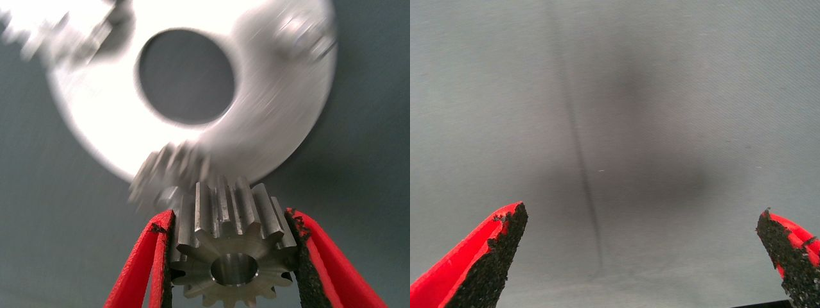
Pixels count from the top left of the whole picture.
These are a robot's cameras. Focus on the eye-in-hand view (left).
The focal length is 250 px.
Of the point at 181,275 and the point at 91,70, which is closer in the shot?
the point at 181,275

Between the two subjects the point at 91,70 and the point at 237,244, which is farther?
the point at 91,70

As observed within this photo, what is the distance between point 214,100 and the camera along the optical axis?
132 mm

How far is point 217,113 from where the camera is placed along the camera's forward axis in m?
0.135

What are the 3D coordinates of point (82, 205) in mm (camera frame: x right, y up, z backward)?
(-92, -40, -177)

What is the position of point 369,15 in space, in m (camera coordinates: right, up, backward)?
(0.072, 0.061, -0.110)

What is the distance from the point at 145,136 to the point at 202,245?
8.1 cm

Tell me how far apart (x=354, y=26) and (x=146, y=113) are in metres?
0.108

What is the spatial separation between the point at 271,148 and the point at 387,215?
0.323 ft

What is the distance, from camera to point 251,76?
11.9 cm

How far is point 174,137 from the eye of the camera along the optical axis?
0.137 metres

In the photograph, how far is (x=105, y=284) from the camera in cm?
21.9

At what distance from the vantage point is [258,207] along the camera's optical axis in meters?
0.084

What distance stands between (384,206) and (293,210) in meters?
0.116

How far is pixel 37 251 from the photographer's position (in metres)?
0.205

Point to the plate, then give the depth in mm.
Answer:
(268, 140), 135 mm

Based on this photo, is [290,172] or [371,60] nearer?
[371,60]

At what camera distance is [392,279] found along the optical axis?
189 millimetres
